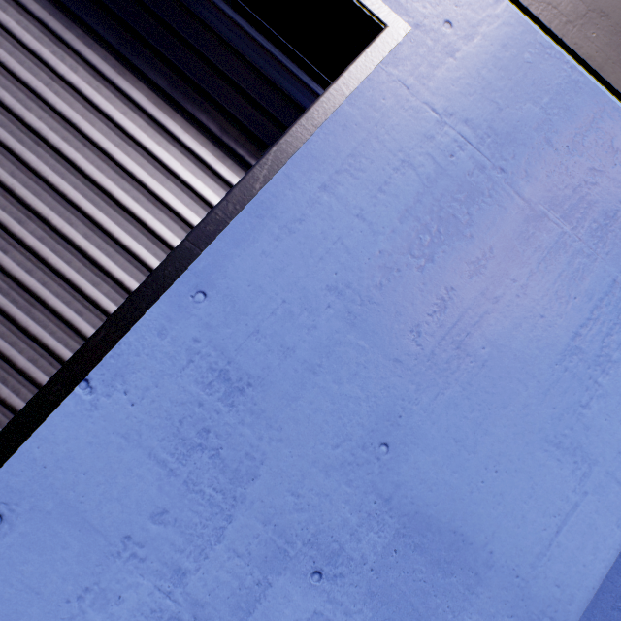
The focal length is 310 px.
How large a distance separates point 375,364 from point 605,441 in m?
0.98

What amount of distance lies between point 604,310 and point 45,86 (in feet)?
8.72

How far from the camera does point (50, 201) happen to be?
1.40 meters

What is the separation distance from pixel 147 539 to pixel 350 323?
1003 mm

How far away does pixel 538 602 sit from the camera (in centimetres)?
115

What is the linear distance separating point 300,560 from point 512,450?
88 centimetres

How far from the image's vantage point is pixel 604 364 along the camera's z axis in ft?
4.12

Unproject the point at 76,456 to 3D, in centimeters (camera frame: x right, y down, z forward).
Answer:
(-78, 49, 103)

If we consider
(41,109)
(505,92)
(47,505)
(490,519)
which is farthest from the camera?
(41,109)

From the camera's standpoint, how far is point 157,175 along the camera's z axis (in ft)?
4.80

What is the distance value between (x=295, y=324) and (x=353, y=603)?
3.26ft

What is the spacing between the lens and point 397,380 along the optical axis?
116cm

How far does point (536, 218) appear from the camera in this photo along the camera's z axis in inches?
50.2

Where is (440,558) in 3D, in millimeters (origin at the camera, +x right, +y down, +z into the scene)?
(471, 901, 1128)

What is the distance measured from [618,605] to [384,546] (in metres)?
0.86

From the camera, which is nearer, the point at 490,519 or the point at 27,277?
the point at 490,519

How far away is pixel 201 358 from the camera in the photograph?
1.10 m

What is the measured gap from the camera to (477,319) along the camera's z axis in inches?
47.8

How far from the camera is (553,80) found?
4.38 feet

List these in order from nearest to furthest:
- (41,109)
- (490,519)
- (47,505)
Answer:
(47,505) < (490,519) < (41,109)

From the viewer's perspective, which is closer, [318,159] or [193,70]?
[318,159]

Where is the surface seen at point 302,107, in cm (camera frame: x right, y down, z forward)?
(-4, -103, 157)

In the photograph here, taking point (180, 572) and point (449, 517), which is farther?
point (449, 517)
